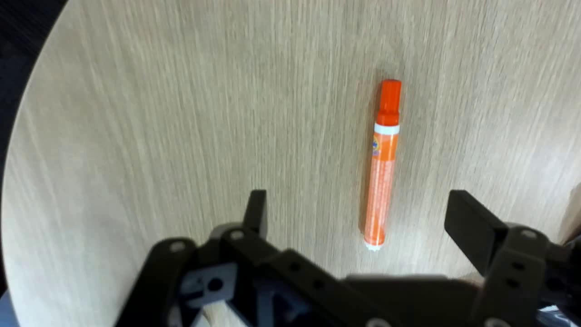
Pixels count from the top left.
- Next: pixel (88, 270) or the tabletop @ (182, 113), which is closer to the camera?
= tabletop @ (182, 113)
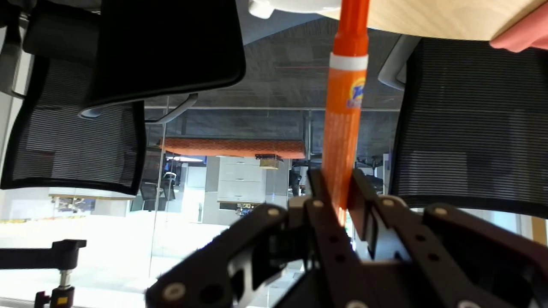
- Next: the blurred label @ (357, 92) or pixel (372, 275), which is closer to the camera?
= pixel (372, 275)
